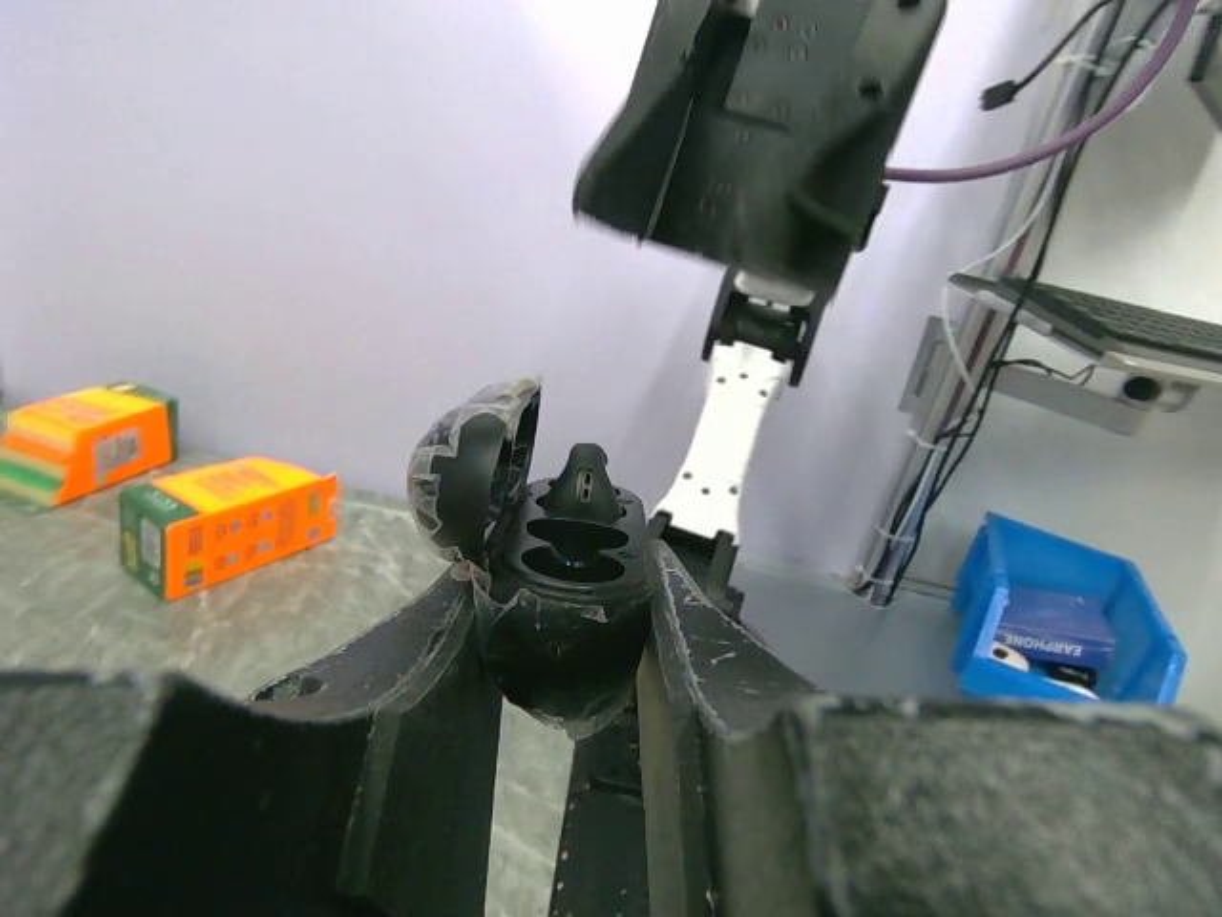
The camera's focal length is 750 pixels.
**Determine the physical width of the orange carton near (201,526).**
94 millimeters

